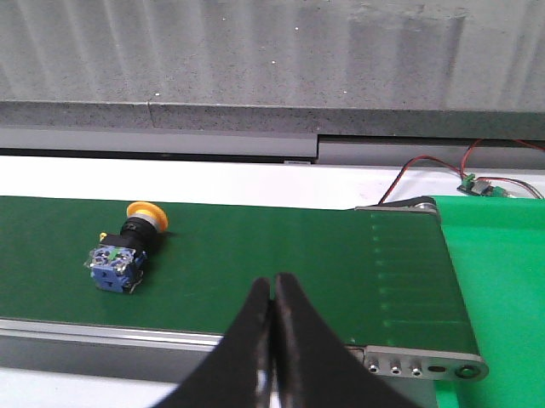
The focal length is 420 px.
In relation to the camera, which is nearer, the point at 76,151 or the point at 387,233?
the point at 387,233

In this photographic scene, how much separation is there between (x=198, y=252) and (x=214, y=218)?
0.047 m

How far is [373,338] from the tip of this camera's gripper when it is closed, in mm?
207

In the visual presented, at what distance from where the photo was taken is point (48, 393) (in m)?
0.348

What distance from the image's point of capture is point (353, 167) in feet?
1.956

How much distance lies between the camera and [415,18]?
83.1 cm

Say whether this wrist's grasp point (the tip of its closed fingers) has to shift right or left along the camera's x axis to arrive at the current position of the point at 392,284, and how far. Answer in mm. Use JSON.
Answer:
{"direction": "right", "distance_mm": 95}

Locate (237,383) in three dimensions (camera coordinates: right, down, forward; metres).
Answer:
(-0.005, 0.030, 0.066)

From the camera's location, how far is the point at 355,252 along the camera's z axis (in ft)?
1.199

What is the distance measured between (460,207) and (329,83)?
0.812 feet

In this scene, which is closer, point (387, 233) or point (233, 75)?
point (387, 233)

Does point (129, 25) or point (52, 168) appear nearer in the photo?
point (52, 168)

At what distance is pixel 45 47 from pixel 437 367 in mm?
799

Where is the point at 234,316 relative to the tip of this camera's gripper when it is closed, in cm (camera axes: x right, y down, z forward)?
(-3.0, 6.1, 20.3)

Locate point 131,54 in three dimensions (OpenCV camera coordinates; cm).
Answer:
(-23.5, -23.7, 71.7)

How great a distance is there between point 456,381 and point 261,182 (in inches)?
13.68

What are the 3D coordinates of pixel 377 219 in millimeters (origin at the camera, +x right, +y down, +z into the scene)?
(102, 24, 398)

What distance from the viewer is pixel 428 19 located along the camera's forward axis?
0.818m

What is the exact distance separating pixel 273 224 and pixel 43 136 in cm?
42.7

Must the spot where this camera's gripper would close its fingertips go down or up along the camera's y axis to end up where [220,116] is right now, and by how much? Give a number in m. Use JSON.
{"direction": "up", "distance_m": 0.136}

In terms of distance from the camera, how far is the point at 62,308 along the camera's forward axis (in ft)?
1.090

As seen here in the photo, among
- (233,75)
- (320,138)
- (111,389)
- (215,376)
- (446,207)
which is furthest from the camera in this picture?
(233,75)

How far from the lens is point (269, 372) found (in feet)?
0.240

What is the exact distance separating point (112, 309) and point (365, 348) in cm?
19.3

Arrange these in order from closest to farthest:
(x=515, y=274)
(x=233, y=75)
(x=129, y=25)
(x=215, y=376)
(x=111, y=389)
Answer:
(x=215, y=376) < (x=111, y=389) < (x=515, y=274) < (x=233, y=75) < (x=129, y=25)

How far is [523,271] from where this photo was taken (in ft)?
1.404

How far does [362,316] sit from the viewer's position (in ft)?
1.028
